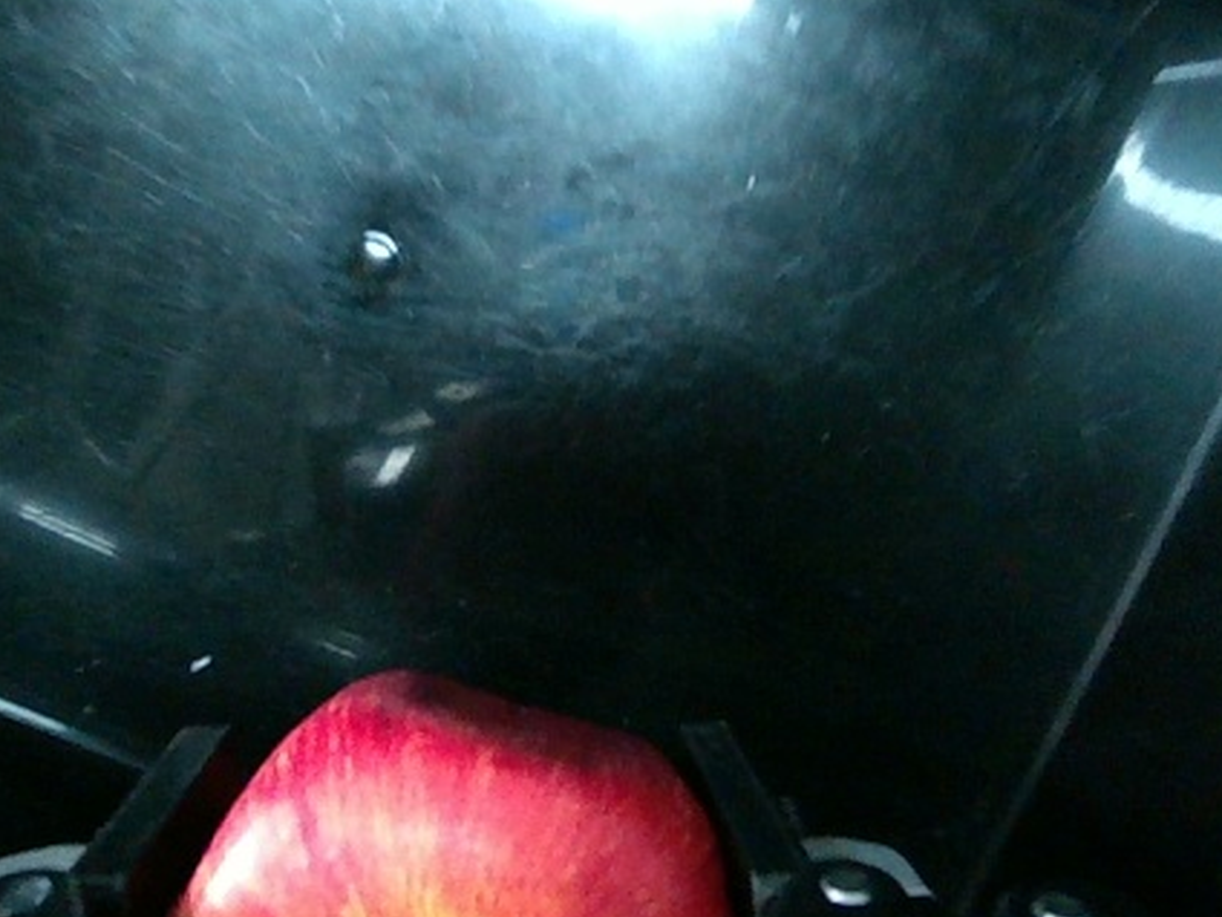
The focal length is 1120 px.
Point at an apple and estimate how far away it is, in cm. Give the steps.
Location: (451, 857)
Edges: (208, 850), (716, 850)
Size in the image = 716 - 208 = 508 px
True size ~ 5.7 cm
Depth = focal length * true size / size in the image = 1120 * 5.7 / 508 = 12.6 cm
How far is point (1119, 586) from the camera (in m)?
0.207
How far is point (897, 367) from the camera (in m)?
0.203
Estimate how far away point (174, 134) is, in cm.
19.7
